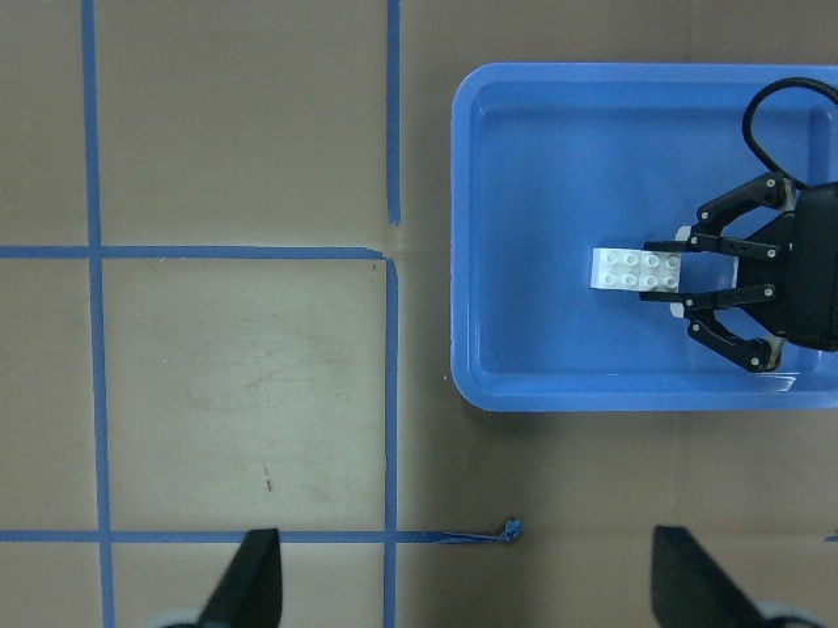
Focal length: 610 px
Q: Am I, at my fingertips, closer than 20 cm to the tray near (x=462, y=261)? (Y/N)
A: N.
